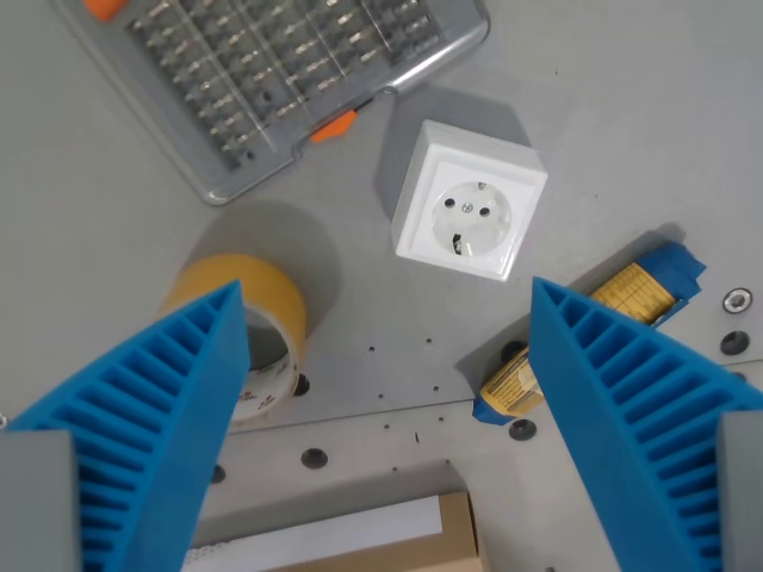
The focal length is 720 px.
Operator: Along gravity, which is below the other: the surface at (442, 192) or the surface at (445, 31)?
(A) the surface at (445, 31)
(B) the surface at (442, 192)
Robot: (A) the surface at (445, 31)
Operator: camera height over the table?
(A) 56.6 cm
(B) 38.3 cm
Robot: (B) 38.3 cm
